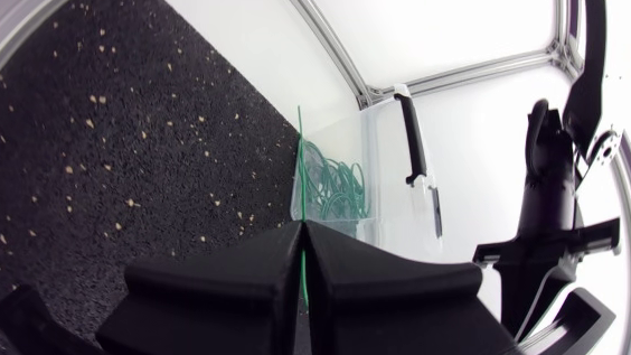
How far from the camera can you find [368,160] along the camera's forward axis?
29.7 centimetres

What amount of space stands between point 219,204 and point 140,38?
0.601 ft

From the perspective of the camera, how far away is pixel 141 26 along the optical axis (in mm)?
169

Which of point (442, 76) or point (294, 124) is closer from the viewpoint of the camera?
point (294, 124)

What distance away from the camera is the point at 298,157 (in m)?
0.38

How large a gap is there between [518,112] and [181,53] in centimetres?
80.0

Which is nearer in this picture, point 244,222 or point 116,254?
point 116,254

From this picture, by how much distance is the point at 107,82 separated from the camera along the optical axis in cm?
14.3

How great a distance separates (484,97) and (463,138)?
16.8cm

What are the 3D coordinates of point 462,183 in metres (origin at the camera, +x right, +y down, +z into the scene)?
(0.375, 0.020, 0.572)

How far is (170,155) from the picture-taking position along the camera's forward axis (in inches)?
7.73

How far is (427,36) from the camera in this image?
588 mm

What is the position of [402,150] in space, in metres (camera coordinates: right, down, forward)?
(0.096, -0.029, 0.268)

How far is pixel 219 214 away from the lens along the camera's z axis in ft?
0.77

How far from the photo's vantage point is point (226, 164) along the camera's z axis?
25.6 centimetres

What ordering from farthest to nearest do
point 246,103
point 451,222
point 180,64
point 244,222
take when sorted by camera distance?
point 451,222 → point 246,103 → point 244,222 → point 180,64

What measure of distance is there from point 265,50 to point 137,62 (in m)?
0.25

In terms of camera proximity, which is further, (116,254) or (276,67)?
(276,67)

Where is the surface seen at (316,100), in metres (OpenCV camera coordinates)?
(0.002, -0.159, 0.509)

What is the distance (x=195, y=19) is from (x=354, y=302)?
1.092ft

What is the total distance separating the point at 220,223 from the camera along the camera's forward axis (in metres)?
0.23

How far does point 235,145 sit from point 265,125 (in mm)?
67

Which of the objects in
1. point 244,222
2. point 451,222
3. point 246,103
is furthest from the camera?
point 451,222
